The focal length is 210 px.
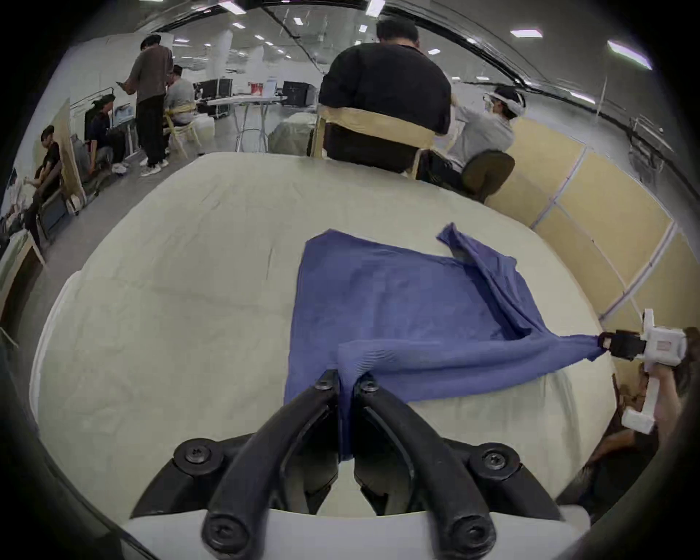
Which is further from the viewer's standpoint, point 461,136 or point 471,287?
point 461,136

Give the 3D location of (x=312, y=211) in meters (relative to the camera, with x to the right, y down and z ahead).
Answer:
(-0.087, -0.161, 0.455)

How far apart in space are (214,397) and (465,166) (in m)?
1.573

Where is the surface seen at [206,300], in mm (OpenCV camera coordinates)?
(-209, 28, 256)

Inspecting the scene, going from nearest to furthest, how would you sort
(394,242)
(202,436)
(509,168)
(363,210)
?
1. (202,436)
2. (394,242)
3. (363,210)
4. (509,168)

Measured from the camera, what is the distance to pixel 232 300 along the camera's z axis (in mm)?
268

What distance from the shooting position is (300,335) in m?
0.255

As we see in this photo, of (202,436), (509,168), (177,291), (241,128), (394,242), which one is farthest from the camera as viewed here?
(241,128)

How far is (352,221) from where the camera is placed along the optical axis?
45.9cm

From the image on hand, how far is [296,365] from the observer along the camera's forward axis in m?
0.232

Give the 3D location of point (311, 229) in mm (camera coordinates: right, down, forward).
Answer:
(-77, -104, 407)

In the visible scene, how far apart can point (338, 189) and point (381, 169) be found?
1.214 feet

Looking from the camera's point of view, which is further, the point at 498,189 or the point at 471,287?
the point at 498,189

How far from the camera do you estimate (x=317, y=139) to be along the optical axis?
0.794 metres

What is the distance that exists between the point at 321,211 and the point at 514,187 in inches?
85.87

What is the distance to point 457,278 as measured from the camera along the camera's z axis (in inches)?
15.61

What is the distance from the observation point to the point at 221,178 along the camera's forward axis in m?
0.496

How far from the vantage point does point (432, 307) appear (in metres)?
0.322

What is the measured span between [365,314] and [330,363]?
85 millimetres

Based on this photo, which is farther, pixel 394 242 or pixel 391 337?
pixel 394 242

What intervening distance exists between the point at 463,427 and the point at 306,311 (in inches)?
10.95

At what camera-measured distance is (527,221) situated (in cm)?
139.7

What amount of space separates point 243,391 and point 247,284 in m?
0.156
